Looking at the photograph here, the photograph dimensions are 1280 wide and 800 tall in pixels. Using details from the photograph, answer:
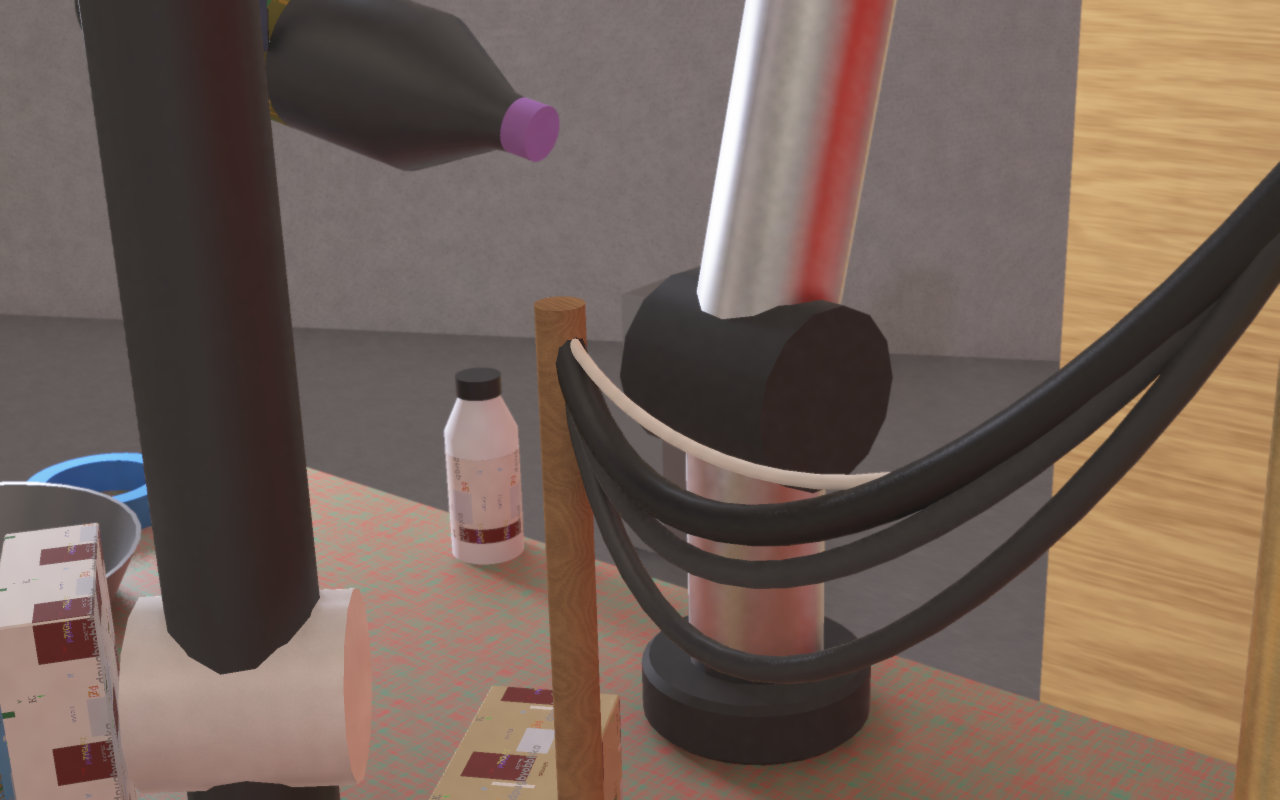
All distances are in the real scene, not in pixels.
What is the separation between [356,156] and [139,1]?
409.1cm

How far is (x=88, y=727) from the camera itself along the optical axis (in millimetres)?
667

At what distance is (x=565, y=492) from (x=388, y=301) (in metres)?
4.18

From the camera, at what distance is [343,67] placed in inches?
35.16

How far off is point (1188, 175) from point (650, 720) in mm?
1357

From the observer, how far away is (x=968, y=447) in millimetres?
412

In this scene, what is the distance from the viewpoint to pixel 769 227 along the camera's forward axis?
82.8 centimetres

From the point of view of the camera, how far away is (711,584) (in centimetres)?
88.7

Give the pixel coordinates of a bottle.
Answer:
(483, 471)

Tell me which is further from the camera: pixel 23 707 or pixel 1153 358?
pixel 23 707

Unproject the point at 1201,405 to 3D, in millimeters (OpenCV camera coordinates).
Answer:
(693, 7, 2098)

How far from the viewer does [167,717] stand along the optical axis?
2.159ft

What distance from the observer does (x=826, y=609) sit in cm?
305.9

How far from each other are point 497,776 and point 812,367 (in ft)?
0.81

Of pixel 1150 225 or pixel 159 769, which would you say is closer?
pixel 159 769

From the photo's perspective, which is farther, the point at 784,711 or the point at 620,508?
the point at 784,711

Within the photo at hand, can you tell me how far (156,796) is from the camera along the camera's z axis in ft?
2.87

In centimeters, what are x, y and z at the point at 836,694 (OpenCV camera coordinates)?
(10.2, 15.4, 88.7)
